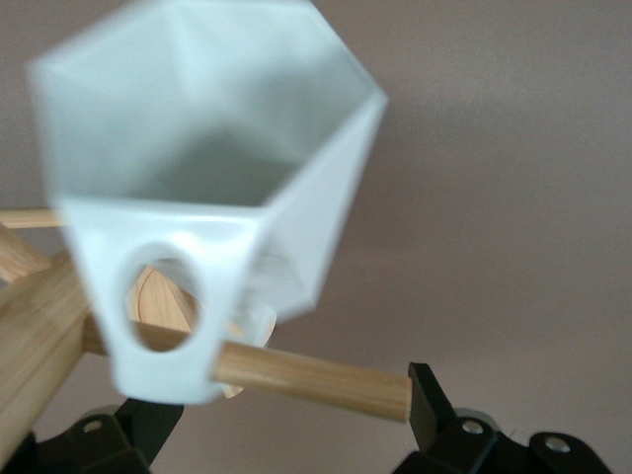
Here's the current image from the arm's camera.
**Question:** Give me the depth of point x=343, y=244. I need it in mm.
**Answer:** Approximately 372 mm

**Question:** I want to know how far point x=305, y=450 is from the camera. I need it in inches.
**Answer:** Approximately 17.3 in

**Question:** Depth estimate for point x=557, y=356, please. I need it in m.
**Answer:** Approximately 0.462 m

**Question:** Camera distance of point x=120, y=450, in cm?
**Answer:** Approximately 9.4 cm

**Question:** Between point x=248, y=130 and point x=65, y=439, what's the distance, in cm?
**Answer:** Approximately 16.4 cm

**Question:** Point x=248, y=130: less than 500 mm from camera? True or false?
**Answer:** True

